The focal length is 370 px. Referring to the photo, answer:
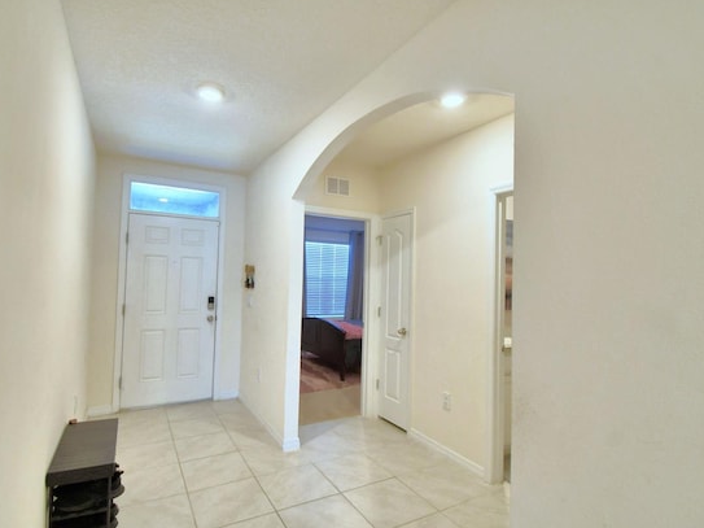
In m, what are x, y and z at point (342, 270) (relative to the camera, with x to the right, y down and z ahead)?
(-0.20, 0.14, 8.04)

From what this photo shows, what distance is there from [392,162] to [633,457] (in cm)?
312

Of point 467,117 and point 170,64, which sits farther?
point 467,117

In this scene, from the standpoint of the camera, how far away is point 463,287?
9.31 feet

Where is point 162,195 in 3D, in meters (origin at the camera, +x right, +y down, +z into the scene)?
(-2.01, -0.73, 3.92)

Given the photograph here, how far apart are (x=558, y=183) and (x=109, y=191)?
3.93 metres

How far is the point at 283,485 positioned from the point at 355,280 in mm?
5710

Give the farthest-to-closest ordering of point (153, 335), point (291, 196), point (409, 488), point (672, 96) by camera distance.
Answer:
1. point (153, 335)
2. point (291, 196)
3. point (409, 488)
4. point (672, 96)

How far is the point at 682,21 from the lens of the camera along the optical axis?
0.90 m

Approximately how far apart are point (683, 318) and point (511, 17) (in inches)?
42.5

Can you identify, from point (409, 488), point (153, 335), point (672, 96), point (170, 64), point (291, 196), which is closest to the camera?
point (672, 96)

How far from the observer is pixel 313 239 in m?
7.77

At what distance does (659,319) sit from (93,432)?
96.7 inches

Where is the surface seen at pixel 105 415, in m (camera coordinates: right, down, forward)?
(-2.38, 1.46, 3.55)

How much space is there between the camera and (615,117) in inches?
39.7

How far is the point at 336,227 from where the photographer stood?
25.7ft

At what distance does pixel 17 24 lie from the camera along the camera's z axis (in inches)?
39.9

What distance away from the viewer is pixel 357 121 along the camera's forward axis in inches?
85.2

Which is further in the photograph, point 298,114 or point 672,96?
point 298,114

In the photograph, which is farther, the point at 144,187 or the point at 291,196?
the point at 144,187

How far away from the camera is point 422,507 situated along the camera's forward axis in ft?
7.29

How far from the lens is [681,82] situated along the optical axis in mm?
894

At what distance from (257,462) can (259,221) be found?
2.14m
